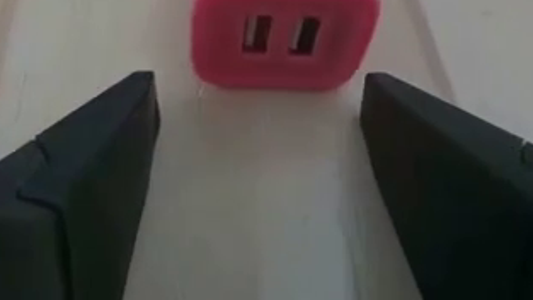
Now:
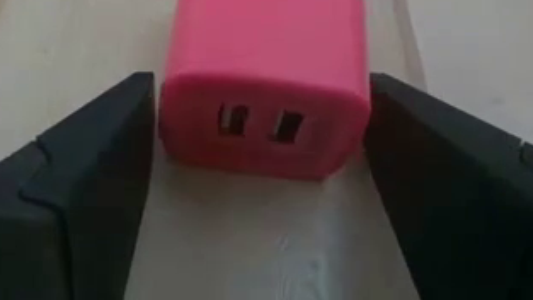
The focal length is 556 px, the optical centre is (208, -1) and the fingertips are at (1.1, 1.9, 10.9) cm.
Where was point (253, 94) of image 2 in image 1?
[275, 1]
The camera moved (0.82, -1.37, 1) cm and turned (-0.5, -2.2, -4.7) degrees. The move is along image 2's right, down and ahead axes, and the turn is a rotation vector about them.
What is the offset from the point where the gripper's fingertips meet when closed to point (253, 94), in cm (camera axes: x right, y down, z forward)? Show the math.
In image 1: (275, 1)
Lens distortion: small
Without the rotation = (275, 1) rotated by (0.5, 2.2, 4.7) degrees = (297, 3)
Parallax in y = 3 - 94 = -91 px
Pixels from centre = 3 - (-1) = 4 px
Depth = (focal length · move down - pixels from centre · move ahead) / parallax = (556 · (-1.37) - 4 · 1) / (-91) = (-761.72 - 4) / (-91) = -765.72 / (-91) = 8.4 cm
Right of the camera = (x - centre x) · depth / focal length = (253 - 208) · 8.4 / 556 = 0.7 cm
Down from the camera = (y - centre y) · depth / focal length = (94 - (-1)) · 8.4 / 556 = 1.4 cm
Offset = (right, down, depth) - fingertips = (0.7, 1.4, 8.4) - (1.1, 1.9, 10.9) = (-0.4, -0.5, -2.5) cm
Between the fingers? maybe
